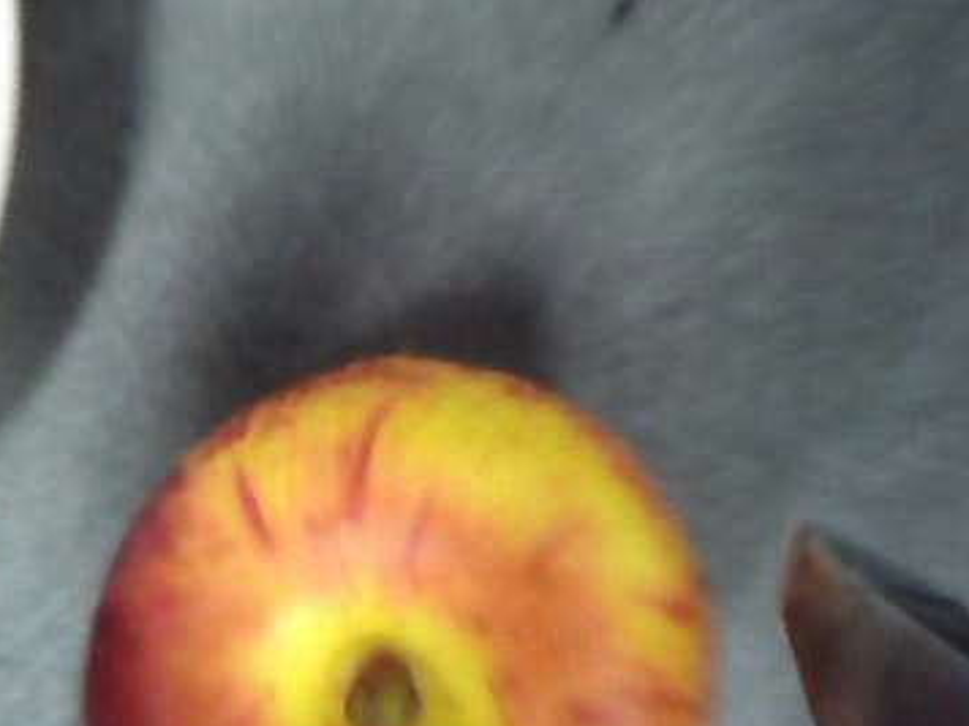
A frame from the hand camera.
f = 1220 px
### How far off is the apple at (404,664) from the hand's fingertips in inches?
0.7

